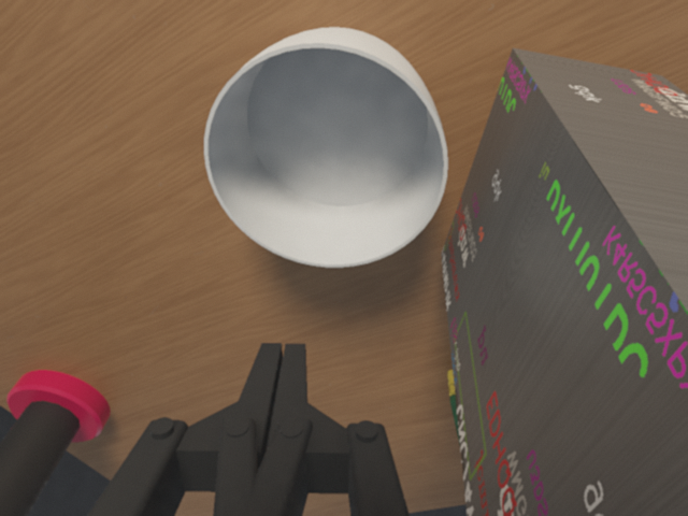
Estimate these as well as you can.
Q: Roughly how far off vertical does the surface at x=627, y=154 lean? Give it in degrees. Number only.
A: 0
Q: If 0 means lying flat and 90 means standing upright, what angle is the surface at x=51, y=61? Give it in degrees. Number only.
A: 0
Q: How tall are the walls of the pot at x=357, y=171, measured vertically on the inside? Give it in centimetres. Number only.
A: 5
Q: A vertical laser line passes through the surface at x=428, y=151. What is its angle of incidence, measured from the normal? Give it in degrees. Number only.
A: 80
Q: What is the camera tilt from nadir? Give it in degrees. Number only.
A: 38
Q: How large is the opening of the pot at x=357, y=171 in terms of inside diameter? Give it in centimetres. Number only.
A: 11
